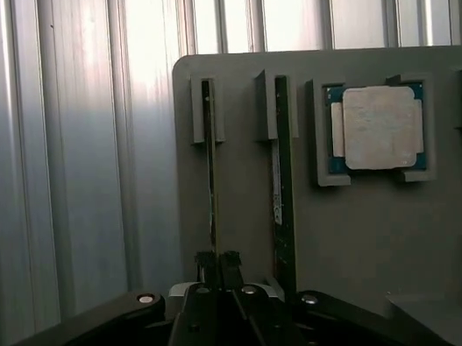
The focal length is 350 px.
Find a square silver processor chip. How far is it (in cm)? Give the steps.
Location: (383, 129)
Opposite edges: (380, 86), (384, 168)
Size in the image = √((384 − 380)² + (168 − 86)²) = 82 px
Physical size ≈ 4.3 cm
Depth = focal length × physical size ÷ size in the image = 350 × 4.3 ÷ 82 = 18.4 cm
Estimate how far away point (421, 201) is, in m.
0.19
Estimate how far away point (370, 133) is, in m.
0.18
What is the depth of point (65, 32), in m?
0.20
